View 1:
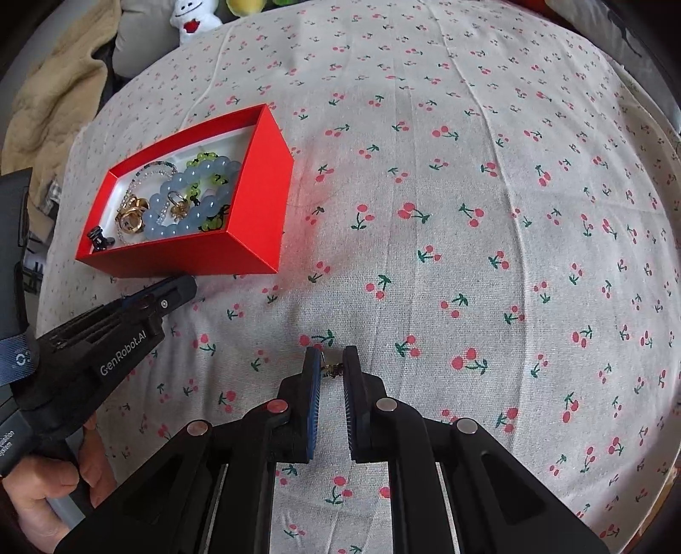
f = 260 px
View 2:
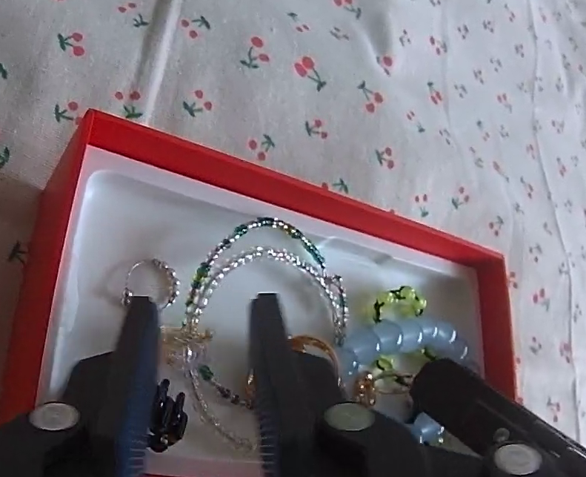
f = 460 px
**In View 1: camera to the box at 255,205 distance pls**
12.6 centimeters or so.

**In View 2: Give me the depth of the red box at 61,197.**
13.2 centimeters.

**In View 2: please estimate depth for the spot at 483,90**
Around 36.6 centimeters.

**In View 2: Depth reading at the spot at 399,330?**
Around 19.0 centimeters.

